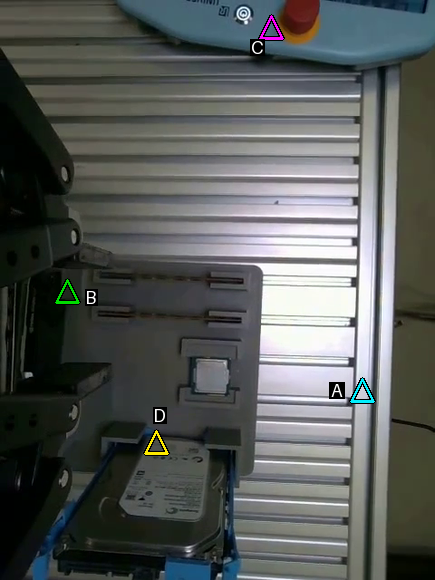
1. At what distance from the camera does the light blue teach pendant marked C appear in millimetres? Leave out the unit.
313
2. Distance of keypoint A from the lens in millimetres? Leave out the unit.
348
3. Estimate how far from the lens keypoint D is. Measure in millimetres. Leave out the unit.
332
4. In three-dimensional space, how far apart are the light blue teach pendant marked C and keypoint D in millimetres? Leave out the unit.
389
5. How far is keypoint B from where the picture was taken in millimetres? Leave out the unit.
335
